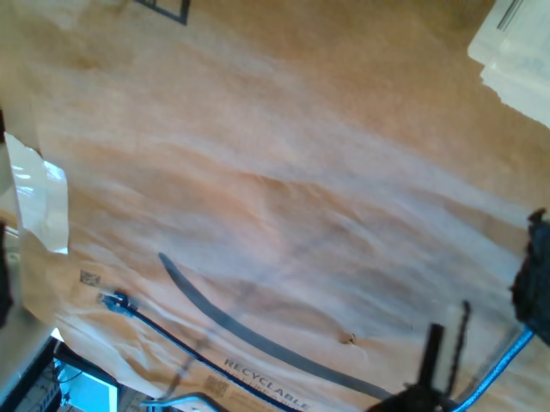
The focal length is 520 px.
Query: In terms of distance from the camera, by what margin does the spot at (79, 259) exceed the spot at (537, 279) (mm)?
Result: 326 millimetres
Query: By what amount is the spot at (40, 393) deeper than the spot at (97, 121) (mm)?
Result: 1791 millimetres
Query: Estimate depth: the spot at (131, 383). [mm]
Result: 582 millimetres
Query: Would you say the spot at (229, 51) or the spot at (73, 216) is farther from the camera?
Result: the spot at (73, 216)
